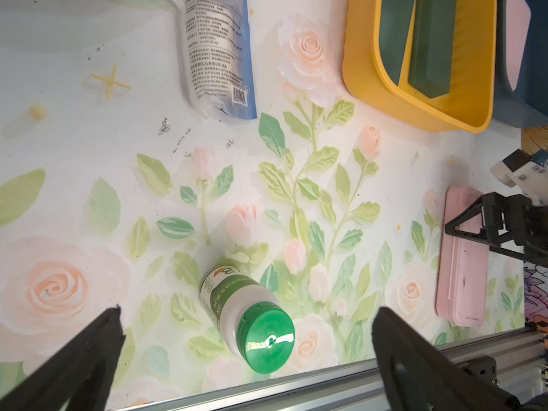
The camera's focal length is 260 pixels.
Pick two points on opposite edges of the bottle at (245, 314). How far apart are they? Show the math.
Actual span: about 10.4 cm
Edges: (212, 268), (282, 365)
Span in the image = sqrt((282 - 212)^2 + (365 - 268)^2) = 120 px
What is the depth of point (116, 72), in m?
0.244
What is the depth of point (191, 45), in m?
0.244
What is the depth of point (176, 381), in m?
0.250
